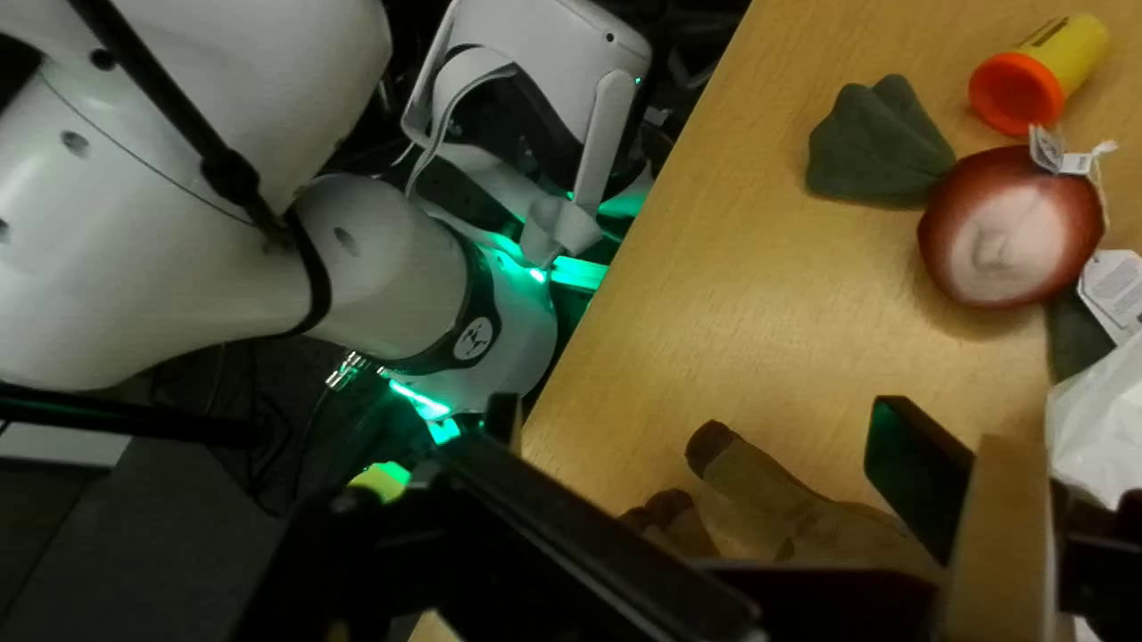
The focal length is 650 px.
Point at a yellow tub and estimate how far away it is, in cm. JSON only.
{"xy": [1069, 55], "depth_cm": 35.5}
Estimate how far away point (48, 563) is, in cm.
188.2
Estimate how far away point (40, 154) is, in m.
0.251
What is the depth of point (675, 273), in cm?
44.0
